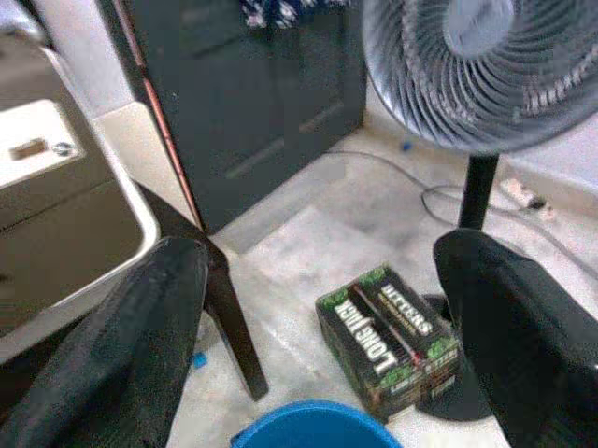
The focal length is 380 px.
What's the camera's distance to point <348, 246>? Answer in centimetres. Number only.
103.5
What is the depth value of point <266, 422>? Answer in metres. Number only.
0.514
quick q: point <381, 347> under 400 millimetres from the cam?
no
